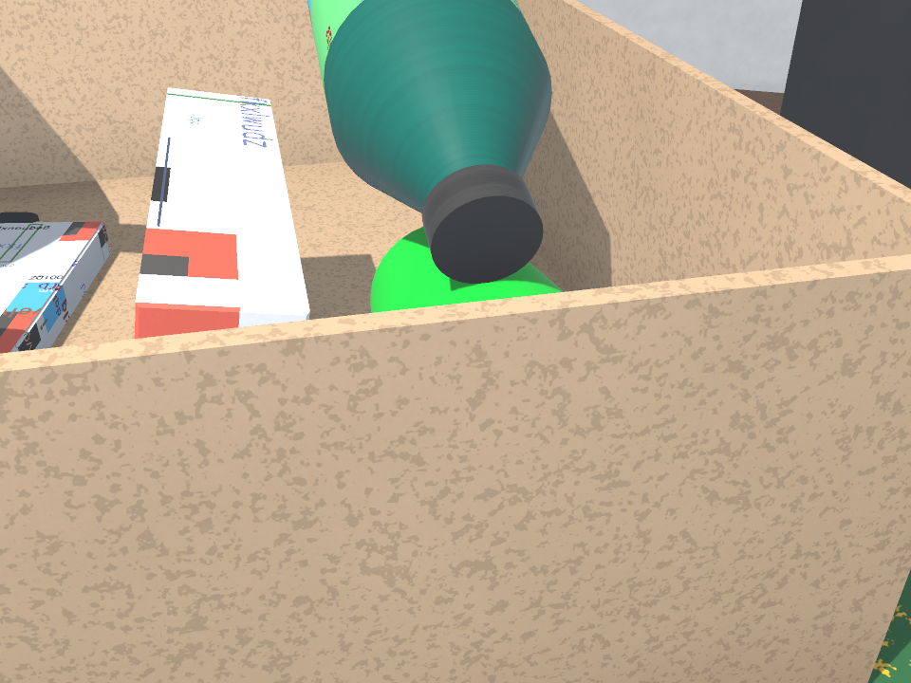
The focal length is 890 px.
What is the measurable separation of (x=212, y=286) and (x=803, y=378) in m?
0.126

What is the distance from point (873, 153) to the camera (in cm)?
64.0

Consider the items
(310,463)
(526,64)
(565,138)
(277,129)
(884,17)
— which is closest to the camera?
(310,463)

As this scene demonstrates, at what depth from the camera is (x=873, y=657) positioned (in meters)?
0.215

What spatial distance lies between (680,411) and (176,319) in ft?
0.351

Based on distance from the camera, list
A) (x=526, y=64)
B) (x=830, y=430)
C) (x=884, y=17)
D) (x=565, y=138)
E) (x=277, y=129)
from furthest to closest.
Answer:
(x=884, y=17), (x=277, y=129), (x=565, y=138), (x=526, y=64), (x=830, y=430)

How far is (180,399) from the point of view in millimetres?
134

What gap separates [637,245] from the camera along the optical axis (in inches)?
12.31

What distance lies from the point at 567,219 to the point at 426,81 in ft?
0.501

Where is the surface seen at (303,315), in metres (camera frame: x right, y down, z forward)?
(-0.034, -0.006, 0.198)

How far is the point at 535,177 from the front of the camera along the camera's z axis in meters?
0.418

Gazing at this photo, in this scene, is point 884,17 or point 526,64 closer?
point 526,64

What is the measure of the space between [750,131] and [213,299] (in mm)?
143

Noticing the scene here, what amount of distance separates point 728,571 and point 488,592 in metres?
0.052

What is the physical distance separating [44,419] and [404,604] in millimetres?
74

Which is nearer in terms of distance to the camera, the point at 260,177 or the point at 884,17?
the point at 260,177

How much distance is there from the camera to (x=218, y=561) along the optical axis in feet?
0.500

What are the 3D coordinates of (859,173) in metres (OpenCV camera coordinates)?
(0.088, -0.037, 0.194)

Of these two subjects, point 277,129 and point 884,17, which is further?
point 884,17

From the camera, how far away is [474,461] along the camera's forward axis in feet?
0.505

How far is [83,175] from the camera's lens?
501 mm

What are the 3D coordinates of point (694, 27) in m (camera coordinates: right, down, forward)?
(0.852, -1.120, 3.179)

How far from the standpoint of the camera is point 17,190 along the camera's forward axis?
49.1cm
